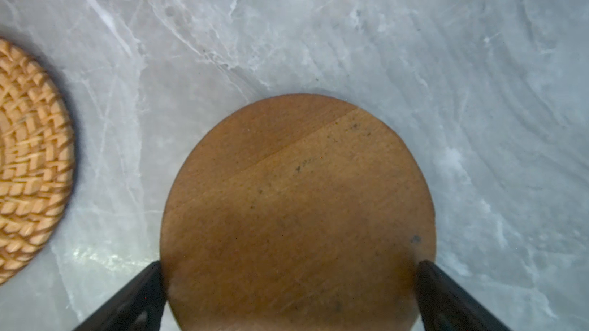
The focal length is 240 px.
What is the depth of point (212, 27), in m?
0.113
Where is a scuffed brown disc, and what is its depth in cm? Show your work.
Pixel: (299, 225)
Endpoints: (162, 226), (434, 226)
Span in the image = 434 - 162 = 272 px
True span ≈ 10.0 cm
Distance from the camera = focal length × true span / span in the image = 240 × 10.0 / 272 = 8.8 cm
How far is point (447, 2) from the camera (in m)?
0.122
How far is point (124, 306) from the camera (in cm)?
7.2
